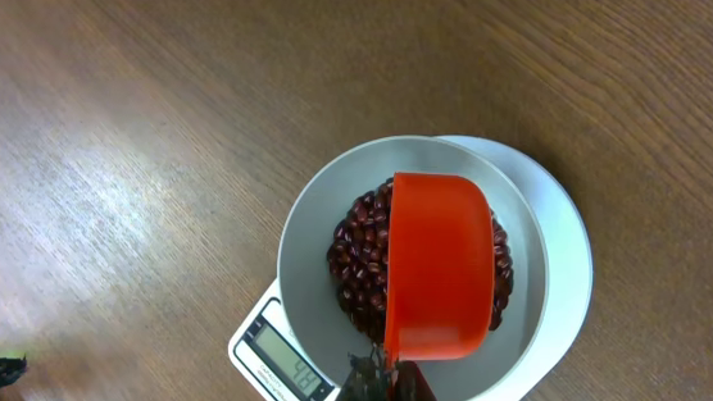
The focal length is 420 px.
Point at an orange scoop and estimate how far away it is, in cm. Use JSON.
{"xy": [440, 250], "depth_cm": 11.2}
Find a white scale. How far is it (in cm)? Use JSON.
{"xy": [266, 355], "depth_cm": 27.0}
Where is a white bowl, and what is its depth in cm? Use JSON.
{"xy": [463, 377], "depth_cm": 18.7}
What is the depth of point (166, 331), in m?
0.311
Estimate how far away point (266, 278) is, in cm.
29.1
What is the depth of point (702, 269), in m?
0.227
